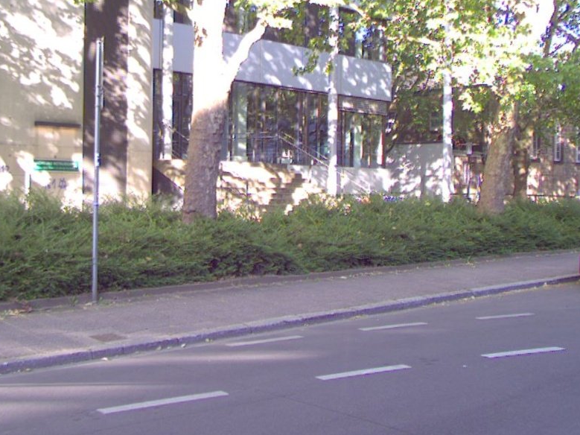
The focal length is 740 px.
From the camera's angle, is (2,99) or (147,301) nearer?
(147,301)

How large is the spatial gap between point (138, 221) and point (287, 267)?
2.63m

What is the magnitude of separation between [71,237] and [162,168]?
1110 cm

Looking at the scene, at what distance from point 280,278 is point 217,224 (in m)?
1.34

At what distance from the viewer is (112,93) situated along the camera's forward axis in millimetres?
18604

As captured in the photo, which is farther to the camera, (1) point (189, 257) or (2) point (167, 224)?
(2) point (167, 224)

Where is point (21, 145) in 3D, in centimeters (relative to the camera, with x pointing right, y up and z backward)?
(-634, 162, -1679)

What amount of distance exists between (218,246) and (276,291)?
3.50ft

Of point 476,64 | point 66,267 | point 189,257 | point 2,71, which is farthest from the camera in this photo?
point 476,64

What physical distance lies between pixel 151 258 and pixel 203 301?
1085mm

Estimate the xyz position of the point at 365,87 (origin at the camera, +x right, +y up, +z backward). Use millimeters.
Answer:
(3378, 5666, -33979)

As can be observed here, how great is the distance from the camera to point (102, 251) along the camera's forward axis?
988cm

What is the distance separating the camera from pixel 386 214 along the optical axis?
1578 cm

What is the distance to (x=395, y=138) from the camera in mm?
42840

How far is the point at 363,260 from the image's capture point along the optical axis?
13702 millimetres

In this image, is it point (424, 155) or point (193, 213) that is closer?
point (193, 213)

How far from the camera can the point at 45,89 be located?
56.3 ft

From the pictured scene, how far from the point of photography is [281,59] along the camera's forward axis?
29908mm

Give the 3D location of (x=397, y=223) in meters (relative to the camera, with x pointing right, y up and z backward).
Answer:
(2.09, -0.11, -15.06)

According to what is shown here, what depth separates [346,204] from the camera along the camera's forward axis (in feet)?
50.4

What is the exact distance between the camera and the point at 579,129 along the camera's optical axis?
49.8 meters

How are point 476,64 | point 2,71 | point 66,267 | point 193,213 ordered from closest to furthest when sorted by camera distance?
point 66,267 → point 193,213 → point 2,71 → point 476,64

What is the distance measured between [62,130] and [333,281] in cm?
902
